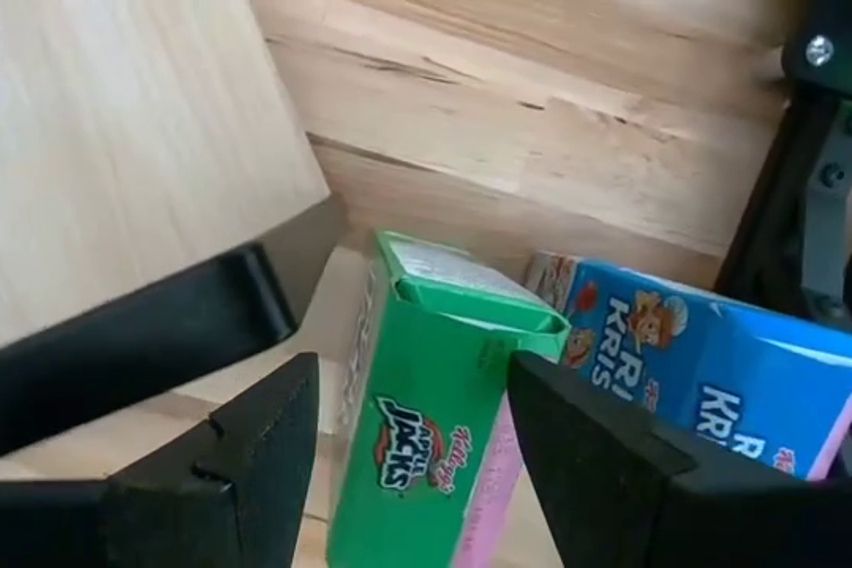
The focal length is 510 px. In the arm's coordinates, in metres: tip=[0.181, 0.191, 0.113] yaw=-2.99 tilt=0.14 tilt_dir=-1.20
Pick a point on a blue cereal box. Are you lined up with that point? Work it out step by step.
Blue cereal box: at (718, 378)
Going straight down, the gripper lands at: (421, 366)
Gap right in the picture ~ 0.067 m
Gap up in the picture ~ -0.004 m
Picture right, in the arm's axes = (cos(yaw), sin(yaw)) = (cos(-2.99), sin(-2.99)) = (-0.989, -0.151)
Picture up, in the arm's axes = (-sin(yaw), cos(yaw)) = (0.151, -0.989)
Move = gap right * picture right + gap up * picture up = 0.067 * (-0.989, -0.151) + (-0.004) * (0.151, -0.989) = (-0.067, -0.006) m
New position = tip + move = (0.181, 0.191) + (-0.067, -0.006) = (0.114, 0.185) m
Distance to move = sqrt((-0.067)**2 + (-0.006)**2) = 0.067 m
Lined up (within 0.02 m)? 0.067 >= 0.02, so no
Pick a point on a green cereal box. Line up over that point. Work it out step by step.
Green cereal box: at (433, 412)
Going straight down, the gripper lands at: (421, 366)
Gap right in the picture ~ 0.003 m
Gap up in the picture ~ -0.011 m
Picture right, in the arm's axes = (cos(yaw), sin(yaw)) = (cos(-2.99), sin(-2.99)) = (-0.989, -0.151)
Picture up, in the arm's axes = (-sin(yaw), cos(yaw)) = (0.151, -0.989)
Move = gap right * picture right + gap up * picture up = 0.003 * (-0.989, -0.151) + (-0.011) * (0.151, -0.989) = (-0.005, 0.010) m
New position = tip + move = (0.181, 0.191) + (-0.005, 0.010) = (0.176, 0.201) m
Distance to move = sqrt((-0.005)**2 + 0.010**2) = 0.011 m
Lined up before the move (within 0.02 m)? 0.011 < 0.02, so yes
